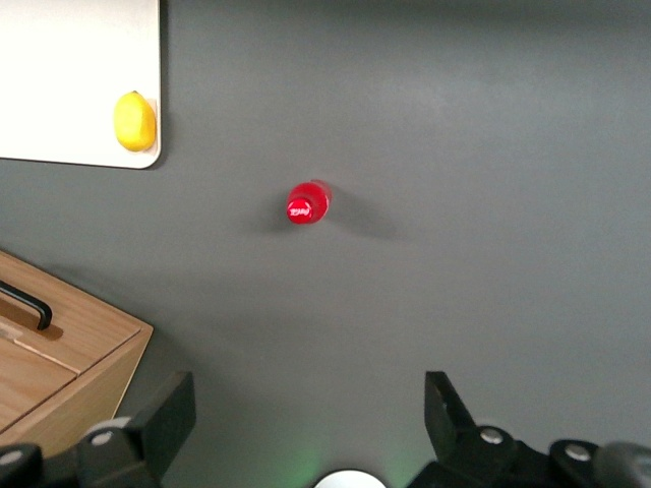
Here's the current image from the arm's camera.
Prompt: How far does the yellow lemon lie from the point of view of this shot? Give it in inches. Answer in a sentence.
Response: Along the camera's viewing axis, the yellow lemon is 21.4 inches out.

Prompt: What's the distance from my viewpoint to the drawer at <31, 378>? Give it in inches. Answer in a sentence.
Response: The drawer at <31, 378> has a depth from the camera of 17.6 inches.

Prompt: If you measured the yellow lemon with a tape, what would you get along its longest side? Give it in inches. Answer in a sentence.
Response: The length of the yellow lemon is about 3.3 inches.

